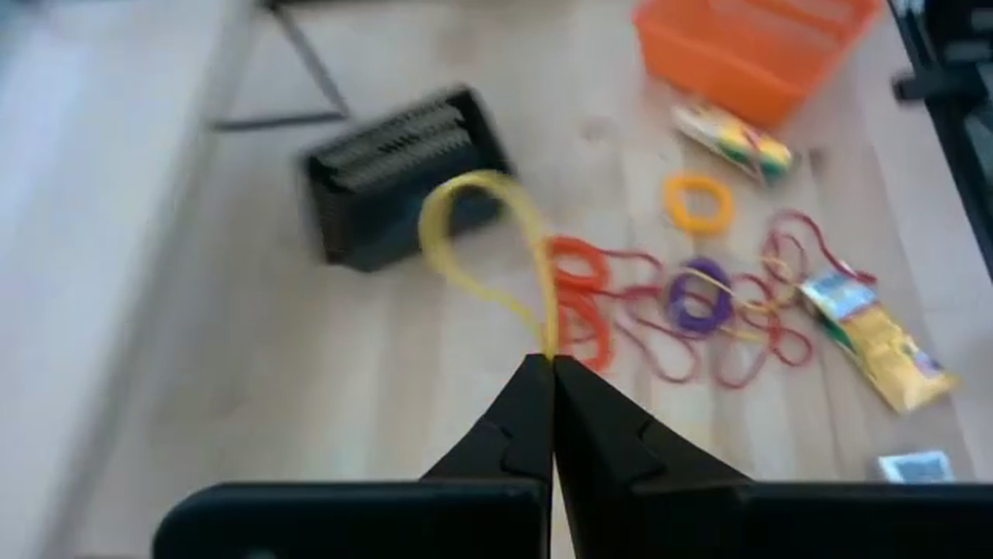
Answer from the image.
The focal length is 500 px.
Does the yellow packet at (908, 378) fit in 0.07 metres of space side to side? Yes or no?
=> Yes
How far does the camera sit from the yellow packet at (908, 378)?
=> Roughly 0.298 metres
